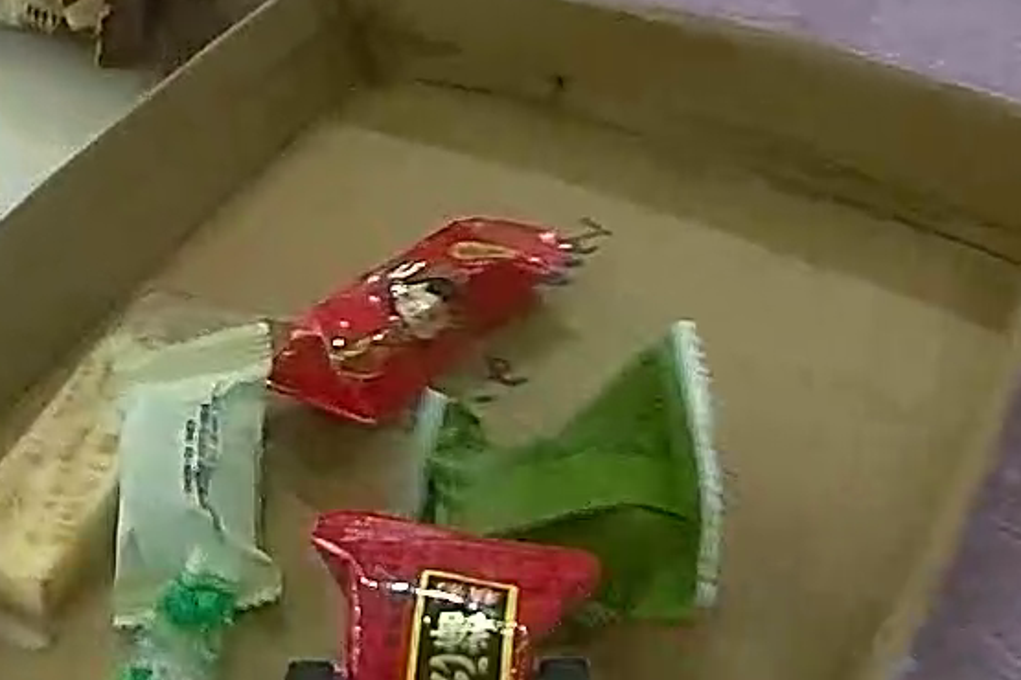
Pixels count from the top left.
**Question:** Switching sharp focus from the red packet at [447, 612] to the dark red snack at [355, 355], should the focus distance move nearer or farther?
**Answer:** farther

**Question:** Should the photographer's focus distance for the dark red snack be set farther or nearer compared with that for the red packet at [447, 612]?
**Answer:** farther

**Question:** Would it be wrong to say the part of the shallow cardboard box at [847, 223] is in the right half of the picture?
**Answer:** no

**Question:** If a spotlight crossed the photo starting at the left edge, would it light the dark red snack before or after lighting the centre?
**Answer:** before

